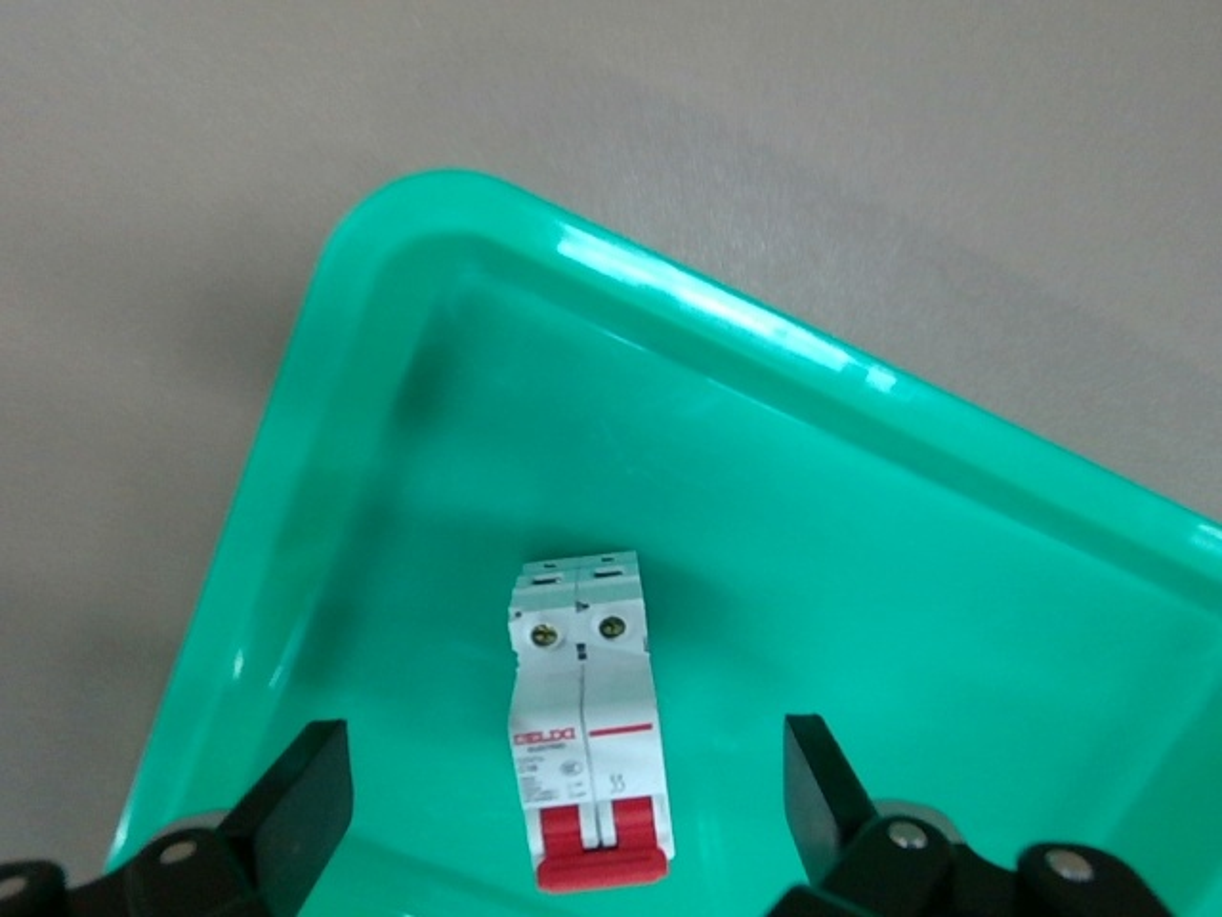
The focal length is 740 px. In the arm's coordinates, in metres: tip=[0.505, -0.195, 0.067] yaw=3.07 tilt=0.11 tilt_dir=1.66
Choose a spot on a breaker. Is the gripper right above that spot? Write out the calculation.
Breaker: pixel (589, 721)
Spot straight below the gripper: (568, 707)
Error right in the image ≈ 0.005 m
Error up in the image ≈ -0.002 m
Image right, in the arm's axes = (cos(yaw), sin(yaw)) = (cos(3.07), sin(3.07)) = (-0.997, 0.072)
Image up, in the arm's axes = (-sin(yaw), cos(yaw)) = (-0.072, -0.997)
Move = error right × image right + error up × image up = 0.005 × (-0.997, 0.072) + (-0.002) × (-0.072, -0.997) = (-0.005, 0.002) m
Goal = tip + move = (0.505, -0.195) + (-0.005, 0.002) = (0.500, -0.193) m
Distance to move = √((-0.005)² + 0.002²) = 0.005 m
Lined up (within 0.02 m)? 0.005 < 0.02, so yes
